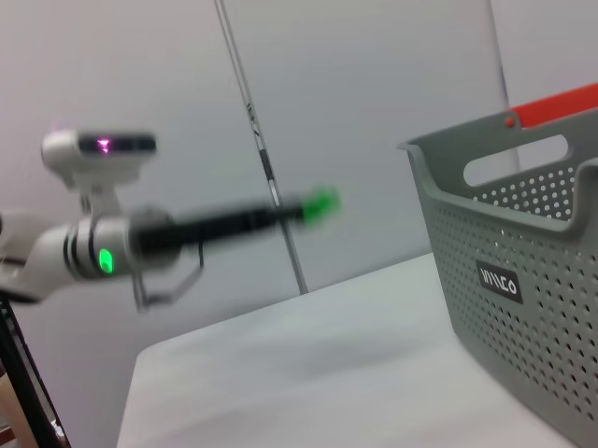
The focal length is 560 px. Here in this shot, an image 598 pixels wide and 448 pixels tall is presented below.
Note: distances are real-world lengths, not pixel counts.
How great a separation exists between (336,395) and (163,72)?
0.460 m

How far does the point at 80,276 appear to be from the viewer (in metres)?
0.448

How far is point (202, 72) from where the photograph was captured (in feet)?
2.406

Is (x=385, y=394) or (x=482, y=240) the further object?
(x=385, y=394)

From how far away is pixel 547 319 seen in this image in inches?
13.56

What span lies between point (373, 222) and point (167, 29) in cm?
37.6

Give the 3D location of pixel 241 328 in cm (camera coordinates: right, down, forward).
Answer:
(-8.3, 13.5, 74.3)

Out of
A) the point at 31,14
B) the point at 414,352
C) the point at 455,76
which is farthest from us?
the point at 455,76

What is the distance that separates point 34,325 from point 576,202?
0.729 metres

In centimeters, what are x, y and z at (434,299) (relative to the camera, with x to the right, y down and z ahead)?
(15.0, 8.6, 65.8)

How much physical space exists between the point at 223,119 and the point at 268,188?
4.31 inches

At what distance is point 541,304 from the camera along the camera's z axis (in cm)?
34.5

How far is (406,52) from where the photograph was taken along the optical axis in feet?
2.528

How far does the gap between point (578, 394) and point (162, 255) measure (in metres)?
0.295

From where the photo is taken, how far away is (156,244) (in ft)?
1.398

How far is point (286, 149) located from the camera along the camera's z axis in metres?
0.773

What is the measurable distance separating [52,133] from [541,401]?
2.086ft

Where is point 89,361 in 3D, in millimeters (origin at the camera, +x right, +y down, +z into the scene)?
(-303, 191, 801)

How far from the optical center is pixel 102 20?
2.302 ft

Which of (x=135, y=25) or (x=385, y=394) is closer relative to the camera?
(x=385, y=394)

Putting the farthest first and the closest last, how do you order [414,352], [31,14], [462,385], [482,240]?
[31,14] > [414,352] > [462,385] > [482,240]

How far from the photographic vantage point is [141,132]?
0.740 meters

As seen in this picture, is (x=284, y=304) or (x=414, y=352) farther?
(x=284, y=304)
